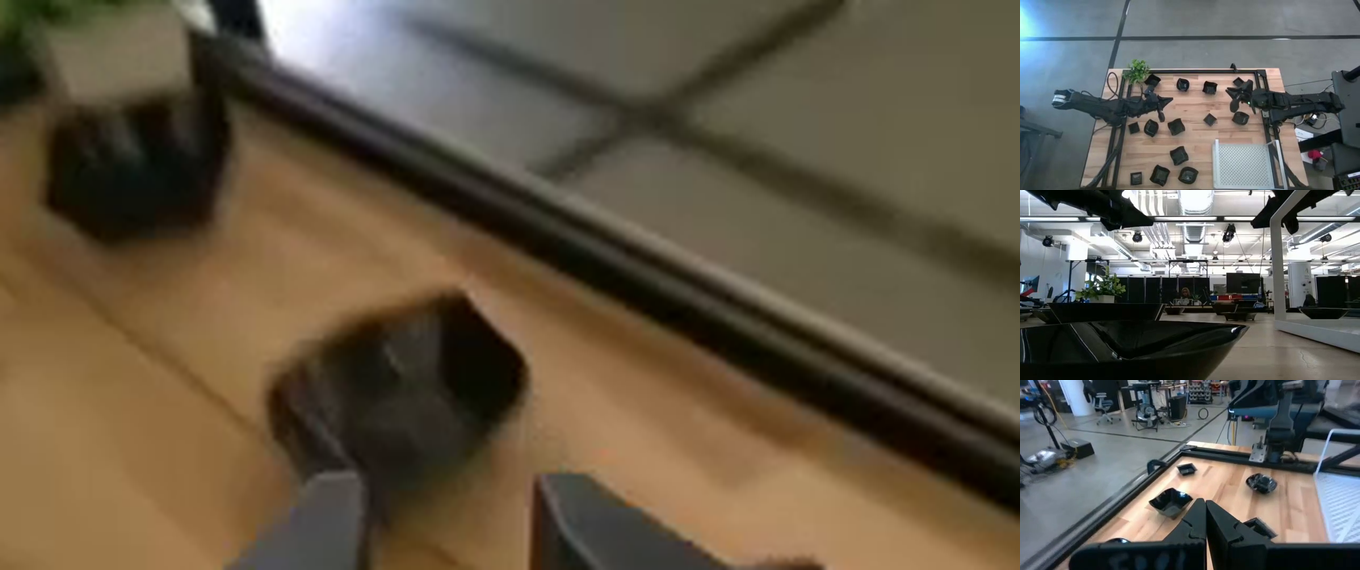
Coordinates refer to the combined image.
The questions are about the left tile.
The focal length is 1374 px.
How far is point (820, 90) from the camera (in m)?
2.227
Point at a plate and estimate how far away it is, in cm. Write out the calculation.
Location: (400, 387)
Edge pixels: (300, 472), (490, 320)
Size in the image = sqrt((490 - 300)**2 + (472 - 320)**2) = 243 px
Physical size ~ 8.5 cm
Distance from the camera = focal length * physical size / size in the image = 1374 * 8.5 / 243 = 48.1 cm
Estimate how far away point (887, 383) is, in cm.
45.5
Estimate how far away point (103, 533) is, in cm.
47.2
